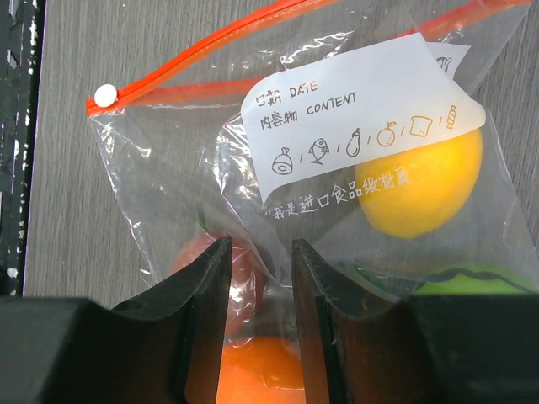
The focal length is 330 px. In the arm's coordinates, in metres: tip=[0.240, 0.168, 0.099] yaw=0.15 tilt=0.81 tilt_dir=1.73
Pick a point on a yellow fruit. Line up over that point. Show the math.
Yellow fruit: pixel (433, 177)
Spot straight below the gripper: (263, 221)
Error right in the picture ≈ 0.089 m
Error up in the picture ≈ 0.031 m
Picture right, in the arm's axes = (cos(yaw), sin(yaw)) = (cos(0.15), sin(0.15)) = (0.989, 0.149)
Picture up, in the arm's axes = (-sin(yaw), cos(yaw)) = (-0.149, 0.989)
Move = error right × picture right + error up × picture up = 0.089 × (0.989, 0.149) + 0.031 × (-0.149, 0.989) = (0.083, 0.044) m
Goal = tip + move = (0.240, 0.168) + (0.083, 0.044) = (0.323, 0.212) m
Length of the move = √(0.083² + 0.044²) = 0.094 m
Lined up before the move (within 0.02 m)? 0.094 ≥ 0.02, so no
